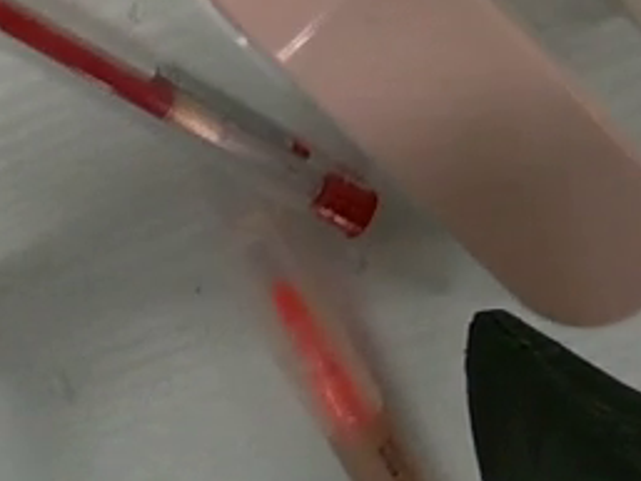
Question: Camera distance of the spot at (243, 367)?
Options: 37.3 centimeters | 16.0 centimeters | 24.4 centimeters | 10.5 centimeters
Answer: 16.0 centimeters

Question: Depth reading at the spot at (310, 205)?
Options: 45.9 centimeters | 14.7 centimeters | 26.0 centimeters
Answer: 14.7 centimeters

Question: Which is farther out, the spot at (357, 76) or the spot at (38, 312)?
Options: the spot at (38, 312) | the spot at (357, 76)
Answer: the spot at (38, 312)

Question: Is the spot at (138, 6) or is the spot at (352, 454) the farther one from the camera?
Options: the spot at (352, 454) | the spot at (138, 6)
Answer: the spot at (352, 454)

